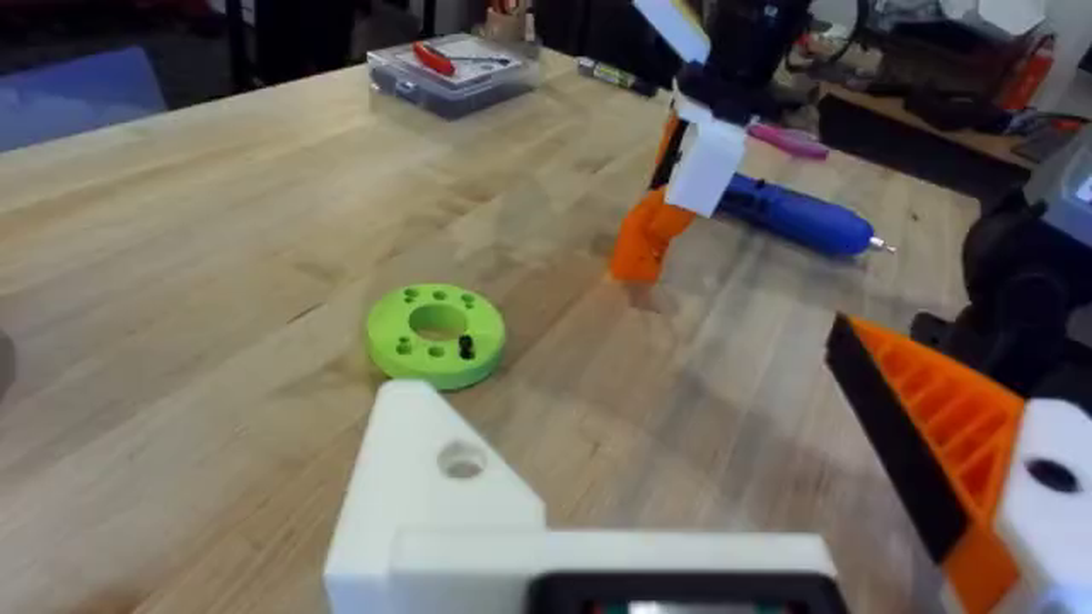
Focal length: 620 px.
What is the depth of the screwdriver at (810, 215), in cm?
59.3
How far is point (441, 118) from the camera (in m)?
0.72
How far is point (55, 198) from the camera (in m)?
0.47
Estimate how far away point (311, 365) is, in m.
0.38
